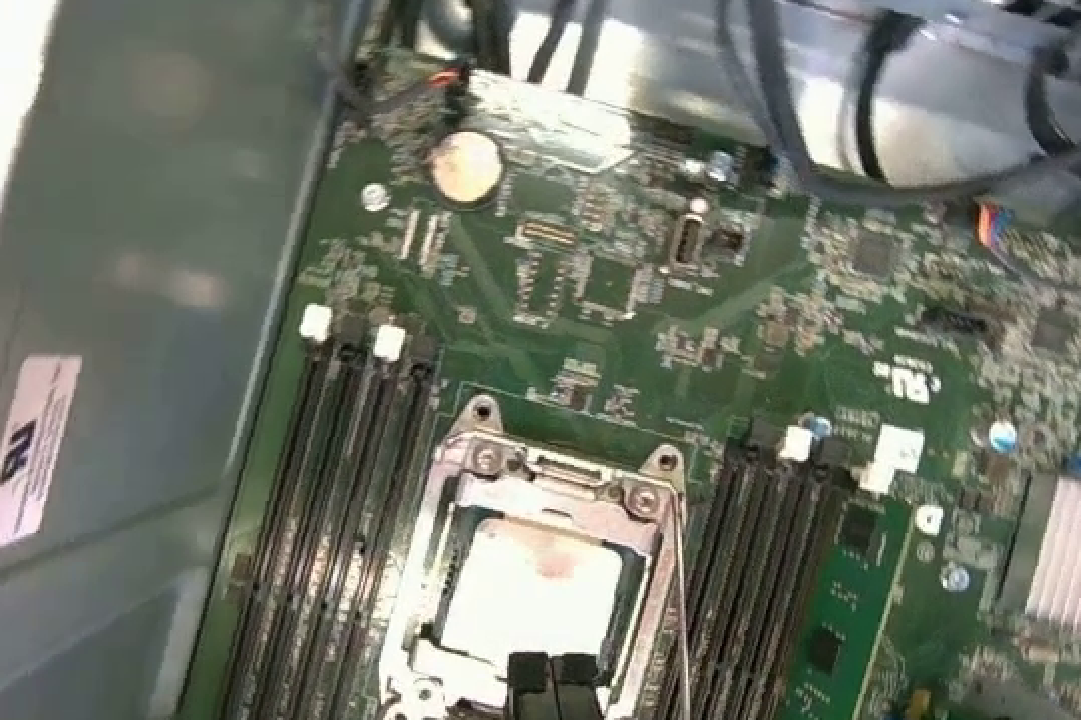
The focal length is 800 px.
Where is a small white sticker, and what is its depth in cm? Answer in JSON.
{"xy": [49, 378], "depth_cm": 12.2}
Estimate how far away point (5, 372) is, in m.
0.110
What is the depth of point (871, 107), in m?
0.240
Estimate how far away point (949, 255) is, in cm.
23.7
